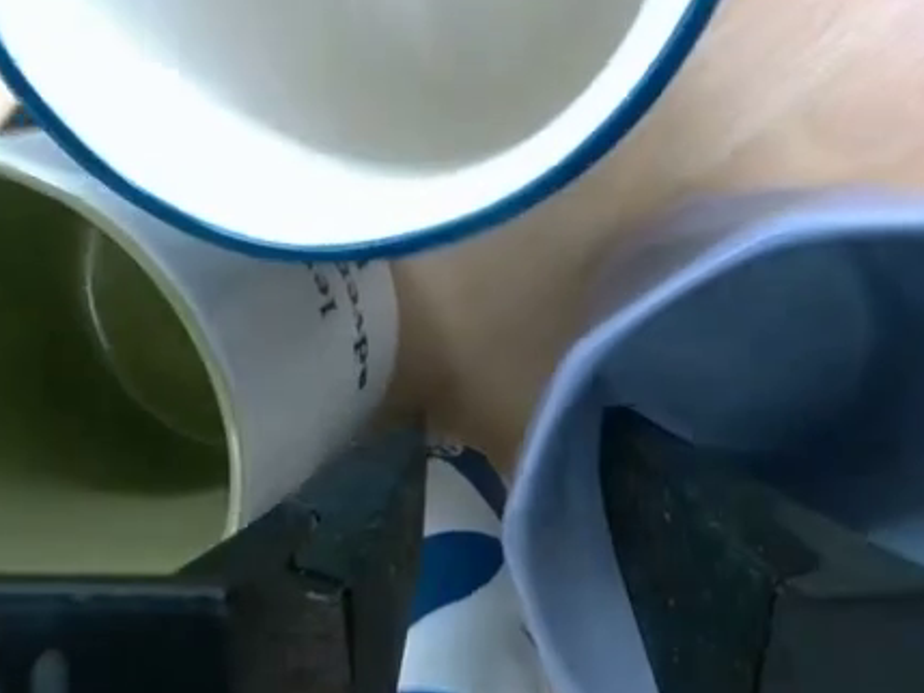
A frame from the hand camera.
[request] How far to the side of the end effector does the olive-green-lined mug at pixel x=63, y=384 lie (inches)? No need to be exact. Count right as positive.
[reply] -4
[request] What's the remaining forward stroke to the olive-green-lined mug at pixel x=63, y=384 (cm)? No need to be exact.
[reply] 6
